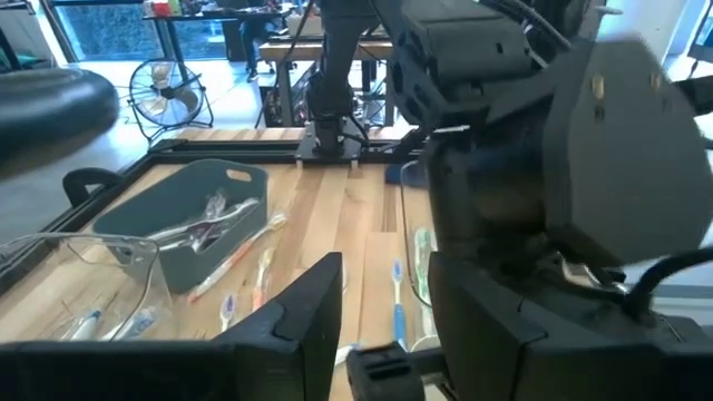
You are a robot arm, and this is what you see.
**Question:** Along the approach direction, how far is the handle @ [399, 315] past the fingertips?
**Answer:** The handle @ [399, 315]: 23.1cm.

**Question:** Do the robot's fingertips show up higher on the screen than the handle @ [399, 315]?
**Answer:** Yes.

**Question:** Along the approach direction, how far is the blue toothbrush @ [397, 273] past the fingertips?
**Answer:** The blue toothbrush @ [397, 273]: 29.8cm.

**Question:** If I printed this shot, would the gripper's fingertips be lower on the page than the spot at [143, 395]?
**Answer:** No.

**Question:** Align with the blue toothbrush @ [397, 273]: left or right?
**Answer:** Looks like right.

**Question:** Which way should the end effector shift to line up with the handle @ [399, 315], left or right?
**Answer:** My answer: right.

